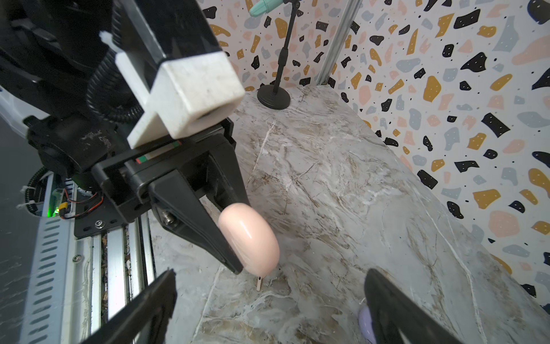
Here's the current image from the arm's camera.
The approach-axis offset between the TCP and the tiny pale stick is 146 mm.
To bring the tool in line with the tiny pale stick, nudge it left.
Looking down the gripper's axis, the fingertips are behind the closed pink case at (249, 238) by 28 mm.
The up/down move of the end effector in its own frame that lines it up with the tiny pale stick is 214 mm down.
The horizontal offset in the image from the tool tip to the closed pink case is 12 mm left.
